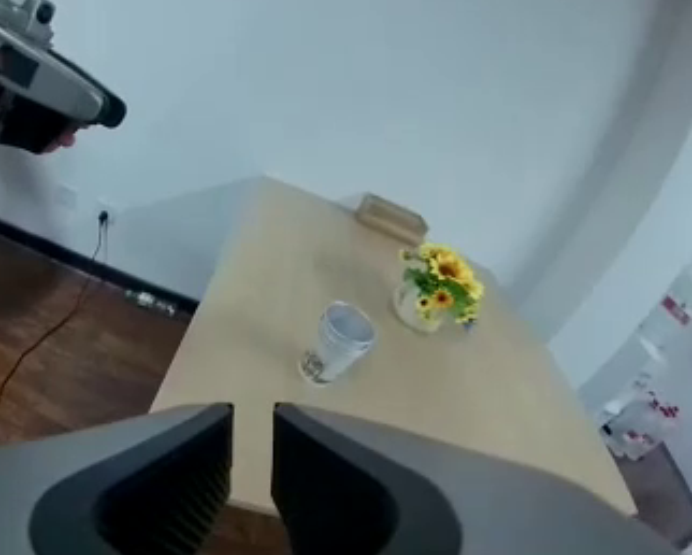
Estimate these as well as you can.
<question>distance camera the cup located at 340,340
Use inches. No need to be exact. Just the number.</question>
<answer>16</answer>
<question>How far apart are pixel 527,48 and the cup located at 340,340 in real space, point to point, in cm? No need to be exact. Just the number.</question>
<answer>112</answer>
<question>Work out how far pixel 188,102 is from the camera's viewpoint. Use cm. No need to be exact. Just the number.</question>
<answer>89</answer>
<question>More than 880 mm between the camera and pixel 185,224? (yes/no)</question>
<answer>Yes</answer>
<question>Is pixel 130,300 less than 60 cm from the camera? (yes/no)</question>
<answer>No</answer>
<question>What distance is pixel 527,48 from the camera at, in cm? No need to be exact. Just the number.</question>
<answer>90</answer>
